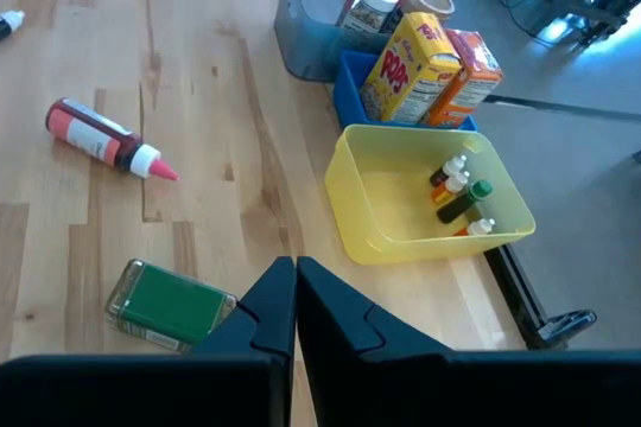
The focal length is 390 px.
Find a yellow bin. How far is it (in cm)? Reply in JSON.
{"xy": [388, 158], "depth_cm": 42.2}
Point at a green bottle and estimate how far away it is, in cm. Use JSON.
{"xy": [451, 211], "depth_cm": 41.8}
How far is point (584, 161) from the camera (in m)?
1.88
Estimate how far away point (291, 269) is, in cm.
9.5
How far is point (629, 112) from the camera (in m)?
2.23
